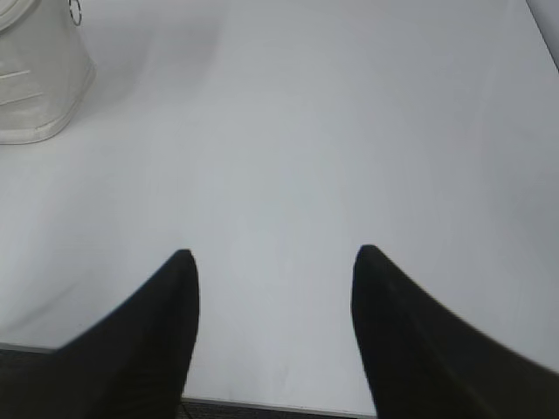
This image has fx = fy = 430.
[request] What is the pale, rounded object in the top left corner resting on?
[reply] It is resting on the white table.
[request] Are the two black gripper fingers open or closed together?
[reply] The gripper fingers are open, with a gap between them.
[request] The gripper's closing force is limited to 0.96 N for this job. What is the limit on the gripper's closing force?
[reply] The closing force is limited to 0.96 N.
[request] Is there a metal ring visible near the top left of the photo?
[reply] Yes, a small metal ring is visible there.
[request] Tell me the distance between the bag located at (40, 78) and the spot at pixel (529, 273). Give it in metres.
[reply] 0.471 m
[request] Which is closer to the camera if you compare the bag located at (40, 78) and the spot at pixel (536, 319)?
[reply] the spot at pixel (536, 319)
